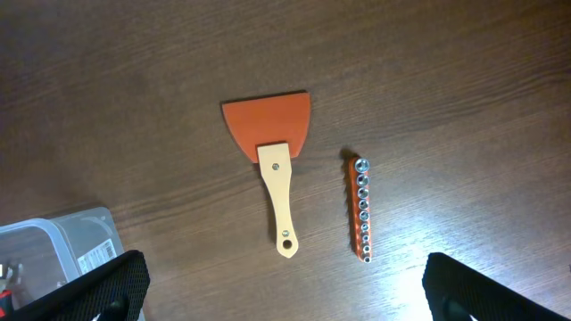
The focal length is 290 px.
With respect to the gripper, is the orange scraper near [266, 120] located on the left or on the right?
I'd say left.
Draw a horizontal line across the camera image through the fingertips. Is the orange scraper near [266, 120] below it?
No.
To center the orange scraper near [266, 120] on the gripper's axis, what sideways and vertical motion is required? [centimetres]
You'd move 2.0 cm left and 2.4 cm down.
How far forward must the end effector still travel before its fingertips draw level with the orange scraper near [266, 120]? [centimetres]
24.0 cm from the fingertips.
